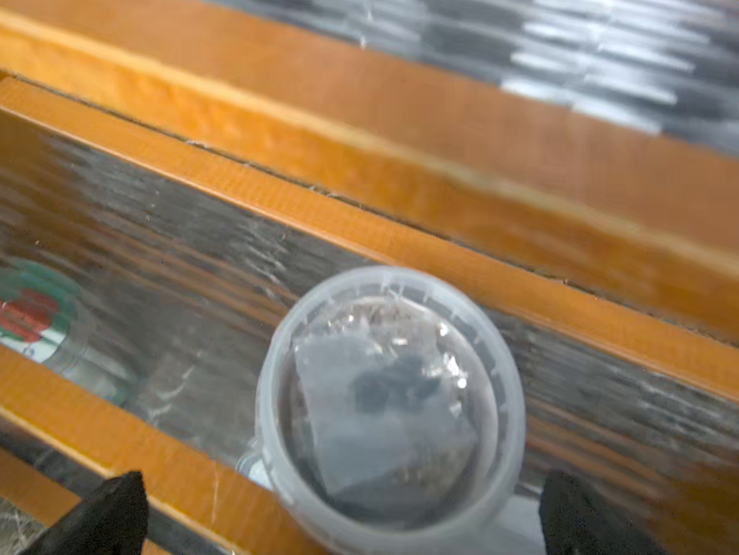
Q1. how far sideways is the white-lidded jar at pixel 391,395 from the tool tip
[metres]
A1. Right: 0.014 metres

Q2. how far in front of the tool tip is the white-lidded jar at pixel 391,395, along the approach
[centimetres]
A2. 2.2 centimetres

